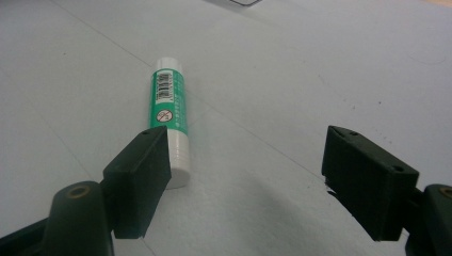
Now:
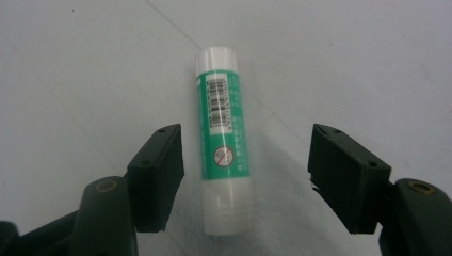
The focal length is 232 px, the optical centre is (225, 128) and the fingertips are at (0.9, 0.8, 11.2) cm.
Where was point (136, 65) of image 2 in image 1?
[107, 82]
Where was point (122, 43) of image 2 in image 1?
[98, 70]
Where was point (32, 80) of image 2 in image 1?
[15, 94]
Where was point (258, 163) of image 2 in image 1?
[199, 139]
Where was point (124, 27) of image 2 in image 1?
[102, 61]
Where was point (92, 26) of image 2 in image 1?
[77, 61]
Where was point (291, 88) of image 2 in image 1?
[226, 91]
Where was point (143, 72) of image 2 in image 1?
[111, 86]
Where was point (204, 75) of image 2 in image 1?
[156, 72]
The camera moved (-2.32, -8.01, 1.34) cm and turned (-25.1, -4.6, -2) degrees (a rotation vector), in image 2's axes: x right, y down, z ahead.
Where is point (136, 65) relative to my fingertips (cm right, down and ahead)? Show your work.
Same point in image 1: (107, 82)
Lens distortion: small
Without the rotation = (107, 82) rotated by (25.1, 4.6, 2) degrees = (111, -43)
Parallax in y = -43 − 65 = -108 px
Pixels from centre = -43 − 128 = -171 px
Depth = (focal length × move down − pixels from centre × move ahead) ÷ parallax = (232 × (-8.01) − (-171) × 1.34) ÷ (-108) = (-1858.32 − (-229.14)) ÷ (-108) = -1629.18 ÷ (-108) = 15.1 cm
Right of the camera = (x − centre x) × depth ÷ focal length = (136 − 225) × 15.1 ÷ 232 = -5.8 cm
Down from the camera = (y − centre y) × depth ÷ focal length = (65 − 128) × 15.1 ÷ 232 = -4.1 cm
From the fingertips = (right, down, depth) − fingertips = (-5.8, -4.1, 15.1) − (0.9, 0.8, 11.2) = (-6.7, -4.9, 3.9) cm
Between the fingers? no
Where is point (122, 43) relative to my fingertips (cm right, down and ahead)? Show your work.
Same point in image 1: (98, 70)
Lens distortion: small
Without the rotation = (98, 70) rotated by (25.1, 4.6, 2) degrees = (98, -60)
Parallax in y = -60 − 43 = -103 px
Pixels from centre = -60 − 128 = -188 px
Depth = (focal length × move down − pixels from centre × move ahead) ÷ parallax = (232 × (-8.01) − (-188) × 1.34) ÷ (-103) = (-1858.32 − (-251.92)) ÷ (-103) = -1606.4 ÷ (-103) = 15.6 cm
Right of the camera = (x − centre x) × depth ÷ focal length = (122 − 225) × 15.6 ÷ 232 = -6.9 cm
Down from the camera = (y − centre y) × depth ÷ focal length = (43 − 128) × 15.6 ÷ 232 = -5.7 cm
From the fingertips = (right, down, depth) − fingertips = (-6.9, -5.7, 15.6) − (0.9, 0.8, 11.2) = (-7.8, -6.5, 4.4) cm
Between the fingers? no
